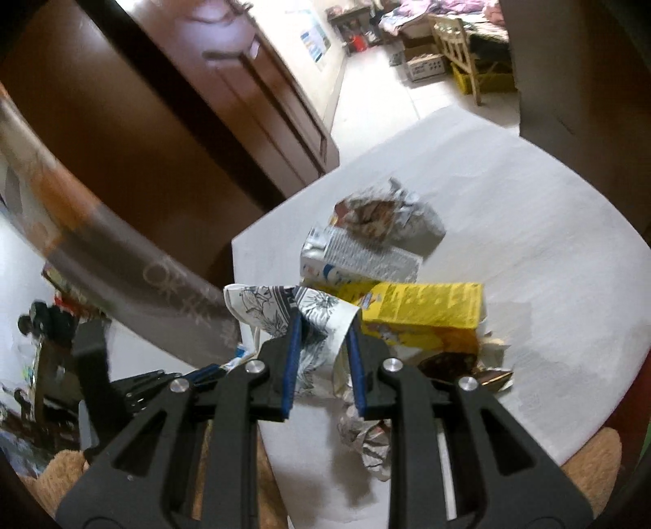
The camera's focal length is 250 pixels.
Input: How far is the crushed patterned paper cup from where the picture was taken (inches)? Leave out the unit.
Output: 4.9
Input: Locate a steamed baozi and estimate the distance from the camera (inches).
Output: steamed baozi not found
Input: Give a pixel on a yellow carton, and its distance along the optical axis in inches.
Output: (423,313), 6.5 in
